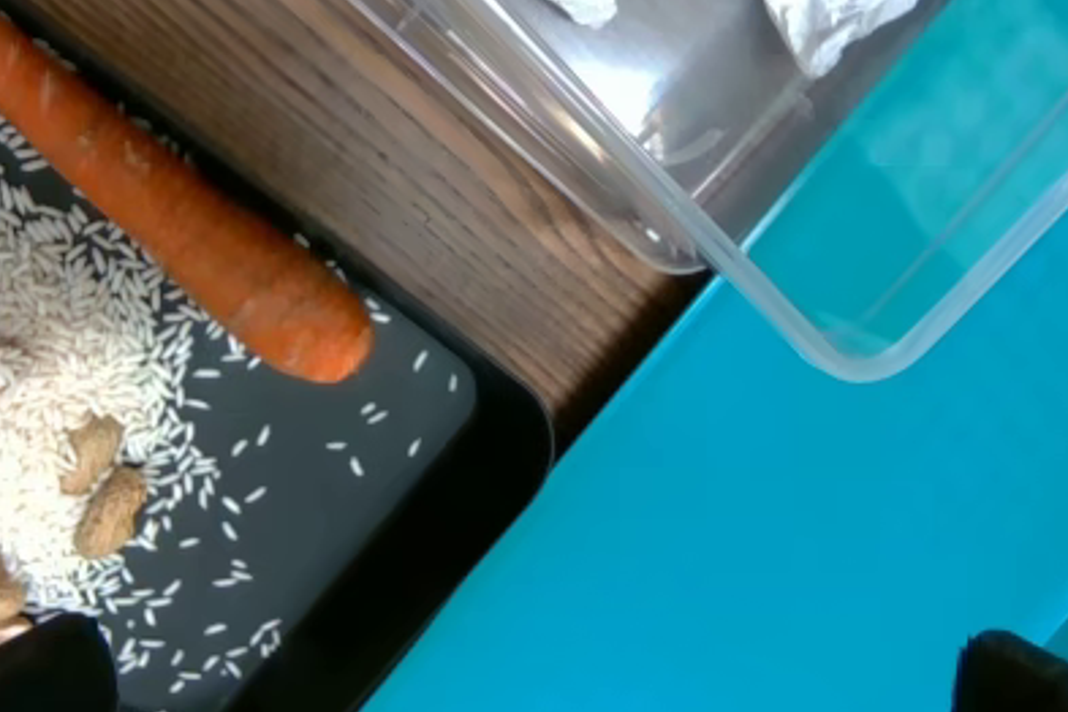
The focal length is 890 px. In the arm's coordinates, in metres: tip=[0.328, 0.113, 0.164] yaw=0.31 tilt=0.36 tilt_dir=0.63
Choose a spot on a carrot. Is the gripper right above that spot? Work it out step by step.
Carrot: pixel (245, 270)
Going straight down, the gripper lands at: (341, 302)
Offset right in the picture ≈ -0.022 m
Offset up in the picture ≈ 0.010 m
Picture right, in the arm's axes = (cos(yaw), sin(yaw)) = (cos(0.31), sin(0.31)) = (0.952, 0.305)
Picture up, in the arm's axes = (-sin(yaw), cos(yaw)) = (-0.305, 0.952)
Move = offset right × picture right + offset up × picture up = -0.022 × (0.952, 0.305) + 0.010 × (-0.305, 0.952) = (-0.024, 0.003) m
Target = tip + move = (0.328, 0.113) + (-0.024, 0.003) = (0.304, 0.116) m
Distance to move = √((-0.024)² + 0.003²) = 0.024 m
Lined up (within 0.02 m)? 0.024 ≥ 0.02, so no
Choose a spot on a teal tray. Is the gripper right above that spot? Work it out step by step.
Teal tray: pixel (675, 675)
Going straight down, the gripper lands at: (341, 302)
Offset right in the picture ≈ 0.120 m
Offset up in the picture ≈ -0.169 m
Picture right, in the arm's axes = (cos(yaw), sin(yaw)) = (cos(0.31), sin(0.31)) = (0.952, 0.305)
Picture up, in the arm's axes = (-sin(yaw), cos(yaw)) = (-0.305, 0.952)
Move = offset right × picture right + offset up × picture up = 0.120 × (0.952, 0.305) + (-0.169) × (-0.305, 0.952) = (0.166, -0.124) m
Target = tip + move = (0.328, 0.113) + (0.166, -0.124) = (0.494, -0.011) m
Distance to move = √(0.166² + (-0.124)²) = 0.207 m
Lined up (within 0.02 m)? 0.207 ≥ 0.02, so no
